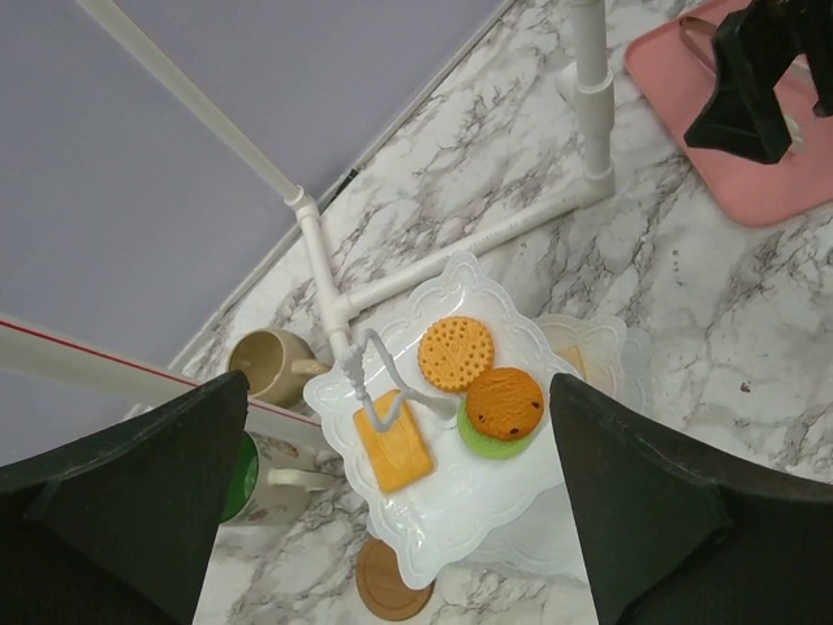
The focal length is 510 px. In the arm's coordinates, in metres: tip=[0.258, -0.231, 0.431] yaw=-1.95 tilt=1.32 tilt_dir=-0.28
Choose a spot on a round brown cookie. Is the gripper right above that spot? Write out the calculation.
Round brown cookie: at (458, 345)
Spot straight below the gripper: (511, 463)
Offset right in the image: about -0.026 m
Offset up in the image: about 0.069 m
Image right, in the arm's axes = (cos(yaw), sin(yaw)) = (cos(-1.95), sin(-1.95)) = (-0.370, -0.929)
Image up, in the arm's axes = (-sin(yaw), cos(yaw)) = (0.929, -0.370)
Move = offset right * image right + offset up * image up = -0.026 * (-0.370, -0.929) + 0.069 * (0.929, -0.370) = (0.074, -0.001) m
New position = tip + move = (0.258, -0.231) + (0.074, -0.001) = (0.332, -0.232) m
Length of the move = sqrt(0.074^2 + (-0.001)^2) = 0.074 m
Lined up (within 0.02 m)? 0.074 >= 0.02, so no
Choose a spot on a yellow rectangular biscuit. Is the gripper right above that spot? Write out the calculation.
Yellow rectangular biscuit: at (400, 458)
Spot straight below the gripper: (511, 463)
Offset right in the image: about -0.067 m
Offset up in the image: about 0.006 m
Image right, in the arm's axes = (cos(yaw), sin(yaw)) = (cos(-1.95), sin(-1.95)) = (-0.370, -0.929)
Image up, in the arm's axes = (-sin(yaw), cos(yaw)) = (0.929, -0.370)
Move = offset right * image right + offset up * image up = -0.067 * (-0.370, -0.929) + 0.006 * (0.929, -0.370) = (0.030, 0.060) m
New position = tip + move = (0.258, -0.231) + (0.030, 0.060) = (0.288, -0.171) m
Length of the move = sqrt(0.030^2 + 0.060^2) = 0.067 m
Lined up (within 0.02 m)? 0.067 >= 0.02, so no
